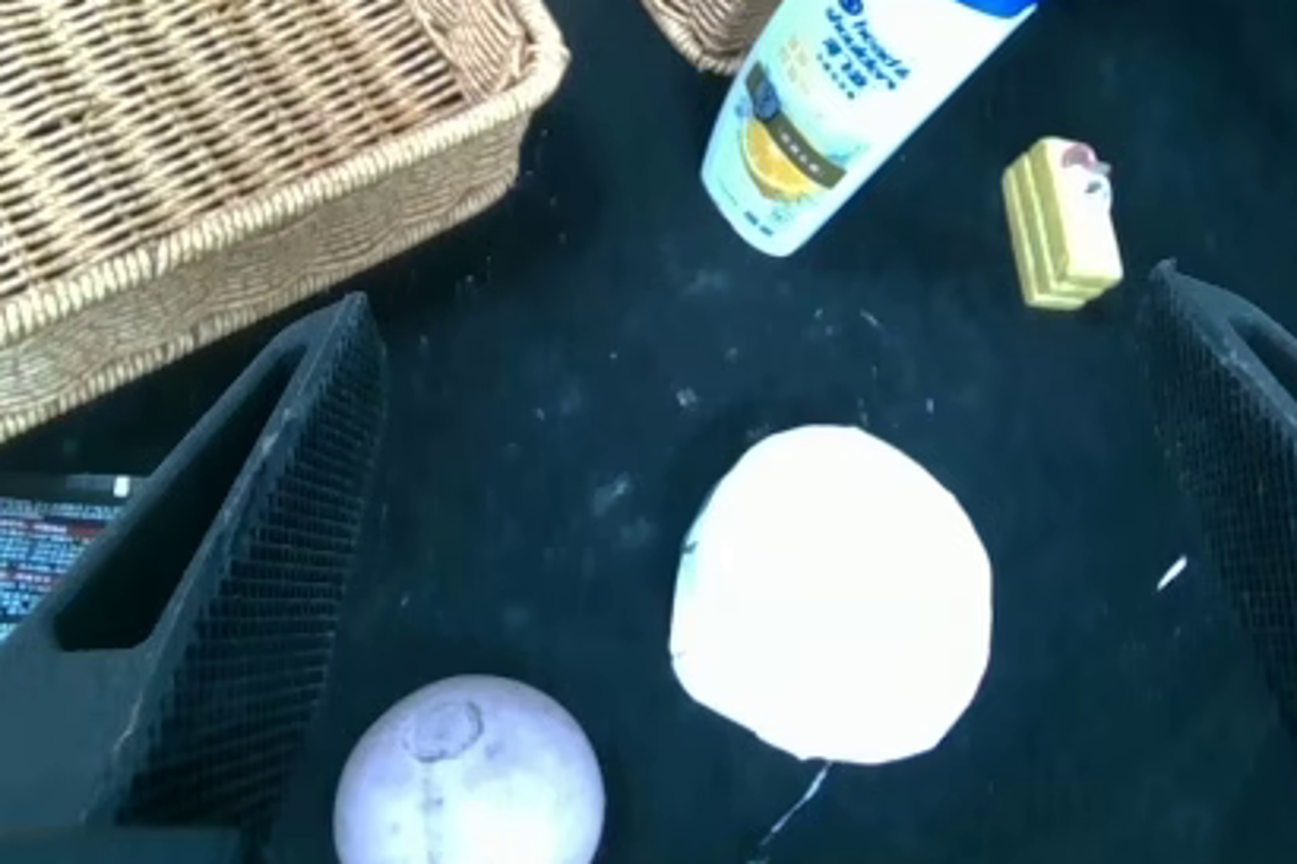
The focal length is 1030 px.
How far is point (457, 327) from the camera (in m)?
0.344
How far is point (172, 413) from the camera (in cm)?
30.3
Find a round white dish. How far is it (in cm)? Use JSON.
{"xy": [830, 590], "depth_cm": 31.5}
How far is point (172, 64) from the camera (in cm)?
33.8
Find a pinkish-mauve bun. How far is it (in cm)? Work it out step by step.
Location: (469, 799)
Edges: (335, 798), (601, 791)
Apparent size = sqrt((601 - 335)^2 + (798 - 791)^2) = 266 px
Physical size: about 6.7 cm
Distance = focal length * physical size / apparent size = 1030 * 6.7 / 266 = 25.9 cm
